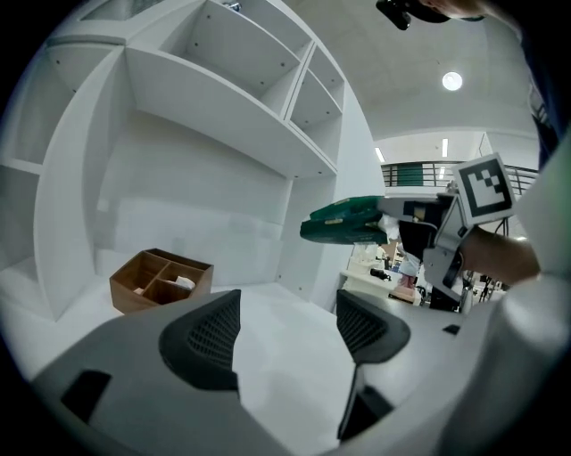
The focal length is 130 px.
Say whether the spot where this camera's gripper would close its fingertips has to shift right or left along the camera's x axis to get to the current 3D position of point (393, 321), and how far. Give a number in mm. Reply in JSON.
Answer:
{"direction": "right", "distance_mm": 40}

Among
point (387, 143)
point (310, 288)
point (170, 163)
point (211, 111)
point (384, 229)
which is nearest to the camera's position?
point (384, 229)

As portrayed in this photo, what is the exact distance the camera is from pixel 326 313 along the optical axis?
0.409 meters

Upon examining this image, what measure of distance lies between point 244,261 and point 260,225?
0.163 metres

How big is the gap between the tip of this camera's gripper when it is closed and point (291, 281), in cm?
47.8

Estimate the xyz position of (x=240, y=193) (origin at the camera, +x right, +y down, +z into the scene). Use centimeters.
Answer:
(-18.0, -12.9, 49.5)

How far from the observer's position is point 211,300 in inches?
2.52

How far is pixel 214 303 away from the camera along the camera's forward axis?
0.206 feet

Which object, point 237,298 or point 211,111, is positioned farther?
point 211,111

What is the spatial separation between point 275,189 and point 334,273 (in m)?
0.836

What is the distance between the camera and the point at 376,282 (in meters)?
0.921

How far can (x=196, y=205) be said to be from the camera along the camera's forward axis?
1.291ft

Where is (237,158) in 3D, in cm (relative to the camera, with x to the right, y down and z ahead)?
(-18.7, -26.3, 46.1)

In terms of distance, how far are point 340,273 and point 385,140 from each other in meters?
5.252

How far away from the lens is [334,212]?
0.820 feet

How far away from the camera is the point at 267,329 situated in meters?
0.279

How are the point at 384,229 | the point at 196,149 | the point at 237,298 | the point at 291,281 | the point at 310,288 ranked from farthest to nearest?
the point at 291,281, the point at 310,288, the point at 196,149, the point at 384,229, the point at 237,298

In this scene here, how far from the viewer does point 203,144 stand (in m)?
0.371

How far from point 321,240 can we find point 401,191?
14.738 feet

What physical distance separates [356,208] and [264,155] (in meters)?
0.392

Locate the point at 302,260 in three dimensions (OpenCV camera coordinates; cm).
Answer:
(6.4, 13.5, 53.0)

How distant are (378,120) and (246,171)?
17.656 ft

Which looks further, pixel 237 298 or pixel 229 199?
pixel 229 199

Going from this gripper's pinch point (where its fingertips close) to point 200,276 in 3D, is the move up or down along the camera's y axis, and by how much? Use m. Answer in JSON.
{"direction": "down", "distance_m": 0.061}

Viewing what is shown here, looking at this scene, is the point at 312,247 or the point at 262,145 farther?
the point at 312,247

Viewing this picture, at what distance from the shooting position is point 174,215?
0.350 m

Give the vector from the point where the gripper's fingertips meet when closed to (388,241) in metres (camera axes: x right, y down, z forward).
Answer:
(0.166, -0.028, 0.088)
